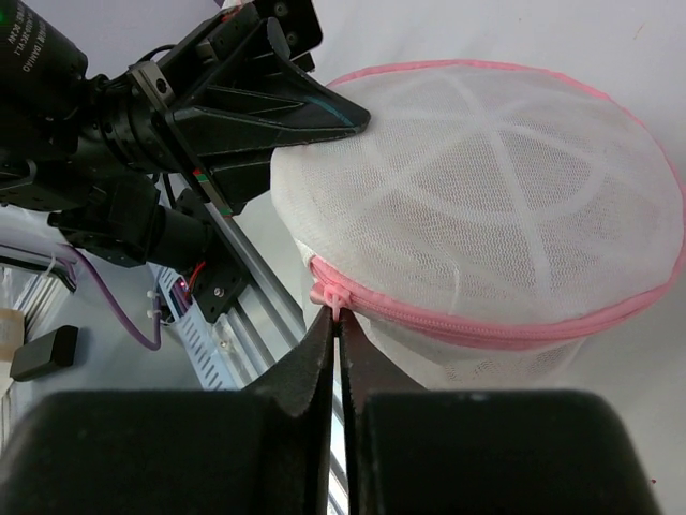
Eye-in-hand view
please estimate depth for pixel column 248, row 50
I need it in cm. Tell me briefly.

The distance between the lens and pixel column 248, row 50 is 21.7cm.

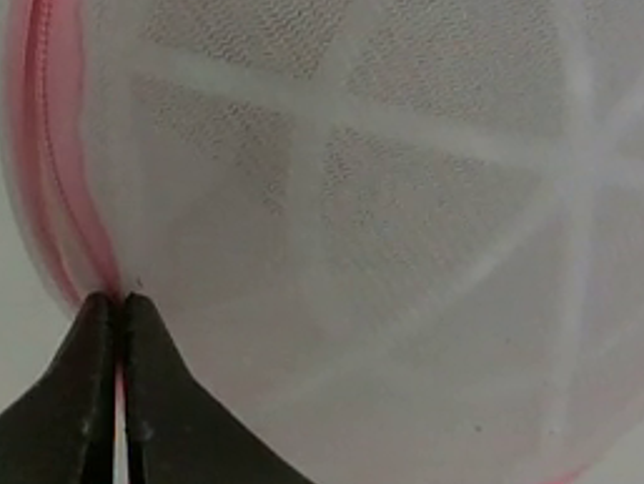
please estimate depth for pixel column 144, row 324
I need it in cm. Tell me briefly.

The distance between the lens and pixel column 144, row 324 is 13.2cm.

